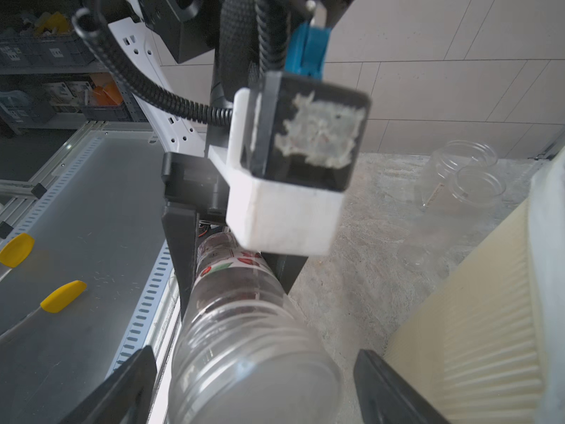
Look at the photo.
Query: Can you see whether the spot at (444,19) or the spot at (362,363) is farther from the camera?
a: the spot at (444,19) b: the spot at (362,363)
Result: a
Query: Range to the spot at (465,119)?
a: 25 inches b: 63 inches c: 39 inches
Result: a
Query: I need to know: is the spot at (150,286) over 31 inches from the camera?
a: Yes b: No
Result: b
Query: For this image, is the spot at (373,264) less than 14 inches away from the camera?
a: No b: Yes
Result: a
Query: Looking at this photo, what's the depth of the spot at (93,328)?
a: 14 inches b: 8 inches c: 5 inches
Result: a
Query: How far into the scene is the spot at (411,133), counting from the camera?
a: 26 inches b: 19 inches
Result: a
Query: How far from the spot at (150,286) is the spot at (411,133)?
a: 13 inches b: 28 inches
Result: b
